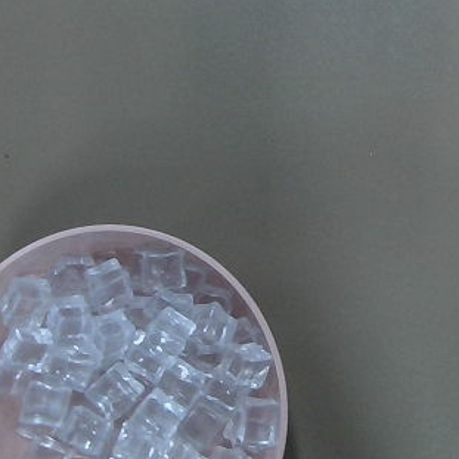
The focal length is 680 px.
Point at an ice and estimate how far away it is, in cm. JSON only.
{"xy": [115, 390], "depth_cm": 40.0}
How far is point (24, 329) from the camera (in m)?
0.400
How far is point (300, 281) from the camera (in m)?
0.464
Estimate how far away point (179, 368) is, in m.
0.398
